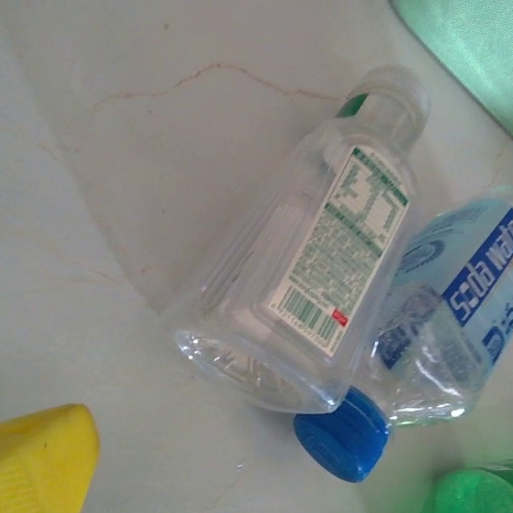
Seen through the back of a slide of this image, which side holds the green bottle at x=492, y=497, right or left?
A. right B. left
B

If the wrist camera were remounted upside down, on which side of the green bottle at x=492, y=497 would the gripper show up in its photos, right or left?
A. right B. left
A

